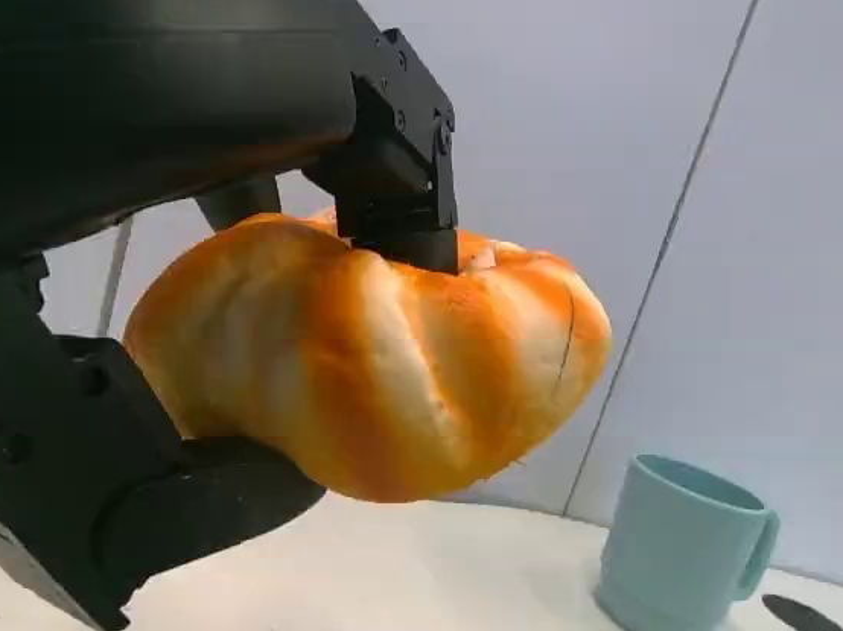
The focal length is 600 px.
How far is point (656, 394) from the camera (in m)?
0.489
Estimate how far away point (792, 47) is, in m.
0.431
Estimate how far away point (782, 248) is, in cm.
46.3
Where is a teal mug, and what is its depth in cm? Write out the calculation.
Location: (676, 572)
Opposite edges: (609, 535), (758, 584)
Size in pixels = sqrt((758 - 609)^2 + (584 - 535)^2) = 157 px
Physical size: about 9.6 cm
Distance = focal length * physical size / size in pixels = 600 * 9.6 / 157 = 36.7 cm
